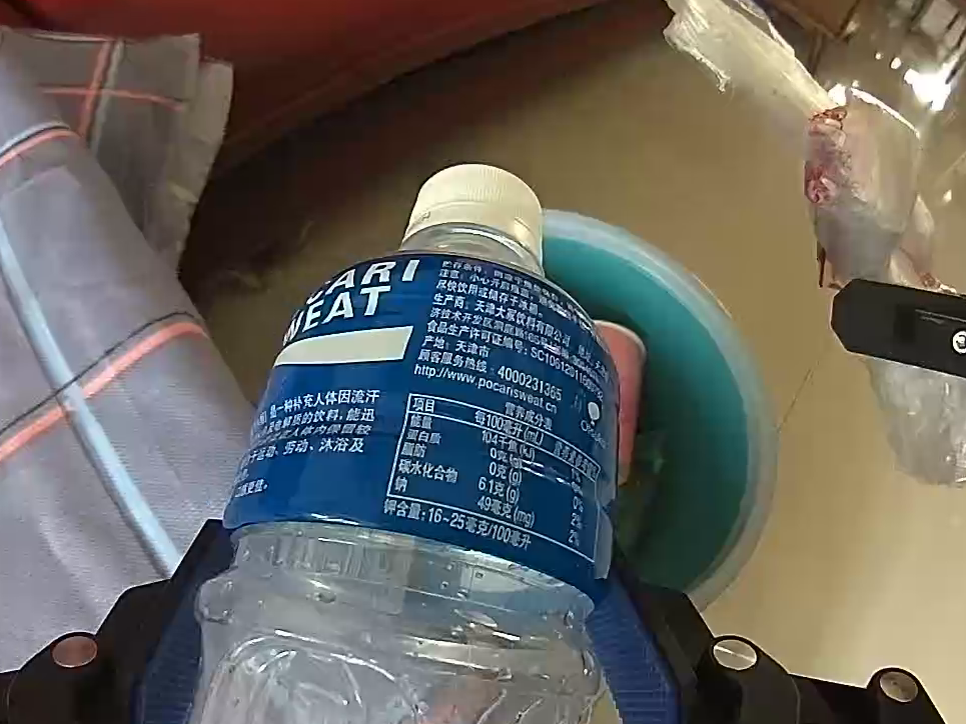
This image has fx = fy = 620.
To set a cup down right next to the round teal plastic bin at 705,399, which side of the image should it go on, left or right? -> right
For the round teal plastic bin at 705,399 to be deleted by the crop, which half of the frame should be trimmed off, right or left? -> right
